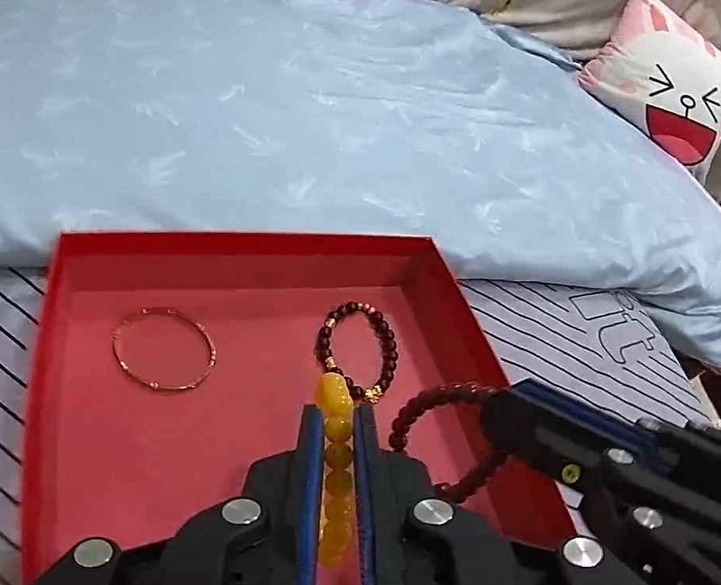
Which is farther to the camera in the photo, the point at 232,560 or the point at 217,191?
the point at 217,191

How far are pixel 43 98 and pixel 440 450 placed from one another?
42.3 centimetres

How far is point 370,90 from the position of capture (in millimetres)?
512

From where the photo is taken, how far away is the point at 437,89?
586 mm

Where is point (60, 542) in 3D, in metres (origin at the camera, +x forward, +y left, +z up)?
(0.170, 0.137, -0.116)

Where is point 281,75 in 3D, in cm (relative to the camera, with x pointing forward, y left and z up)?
(47.6, 8.2, 23.2)

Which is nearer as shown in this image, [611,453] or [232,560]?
[232,560]

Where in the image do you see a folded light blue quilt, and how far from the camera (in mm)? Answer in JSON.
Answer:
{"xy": [219, 112], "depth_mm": 390}

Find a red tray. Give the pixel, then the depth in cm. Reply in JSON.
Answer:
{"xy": [84, 410], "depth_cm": 22.0}

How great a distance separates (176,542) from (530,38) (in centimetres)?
118.5

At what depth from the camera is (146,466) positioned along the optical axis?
21.4 cm

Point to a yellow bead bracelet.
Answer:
[336, 489]

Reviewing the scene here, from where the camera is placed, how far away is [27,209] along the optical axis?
0.818 ft

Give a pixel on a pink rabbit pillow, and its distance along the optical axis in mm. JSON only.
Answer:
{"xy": [675, 88], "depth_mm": 824}

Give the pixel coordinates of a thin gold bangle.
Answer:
(163, 348)

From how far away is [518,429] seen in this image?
0.131 m

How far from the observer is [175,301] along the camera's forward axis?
285 millimetres

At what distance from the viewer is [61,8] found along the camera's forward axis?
0.486 meters

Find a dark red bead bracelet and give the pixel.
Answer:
(438,401)

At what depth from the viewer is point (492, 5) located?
96.3cm

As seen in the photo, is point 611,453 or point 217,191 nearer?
point 611,453

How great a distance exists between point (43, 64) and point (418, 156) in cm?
39.1

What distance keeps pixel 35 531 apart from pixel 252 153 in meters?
0.301
